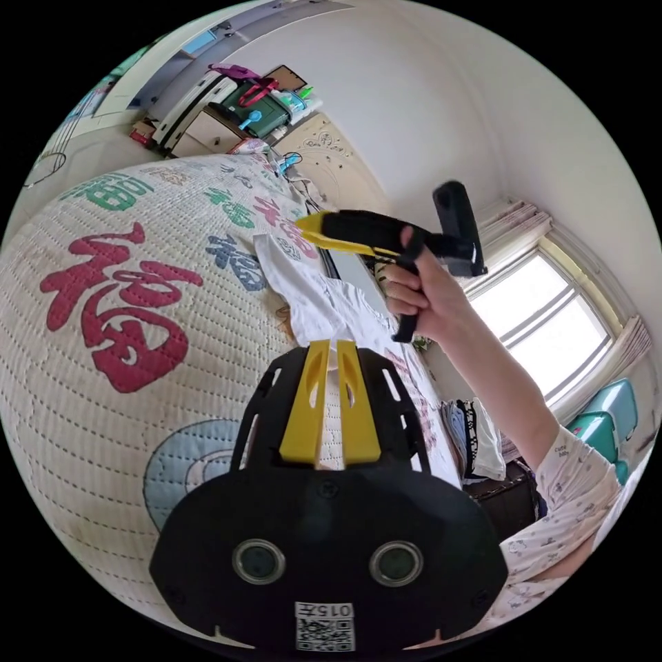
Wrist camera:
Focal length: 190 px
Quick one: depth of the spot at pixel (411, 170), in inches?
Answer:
approximately 86.6 inches
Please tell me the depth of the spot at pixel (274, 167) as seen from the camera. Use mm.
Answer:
approximately 1273 millimeters
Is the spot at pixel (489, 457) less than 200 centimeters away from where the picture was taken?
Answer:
yep
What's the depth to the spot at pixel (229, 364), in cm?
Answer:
approximately 19.5 centimeters
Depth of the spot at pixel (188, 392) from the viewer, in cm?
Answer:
approximately 14.1 centimeters
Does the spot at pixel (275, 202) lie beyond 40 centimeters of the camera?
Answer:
yep
